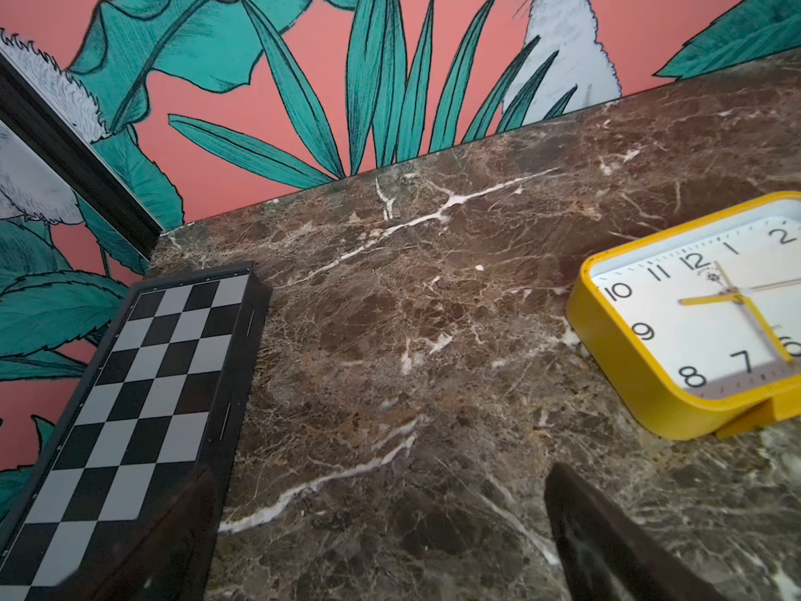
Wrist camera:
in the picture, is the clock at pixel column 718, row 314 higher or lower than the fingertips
Higher

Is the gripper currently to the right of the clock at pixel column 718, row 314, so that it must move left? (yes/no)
No

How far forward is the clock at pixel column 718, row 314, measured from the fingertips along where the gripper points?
0.098 meters

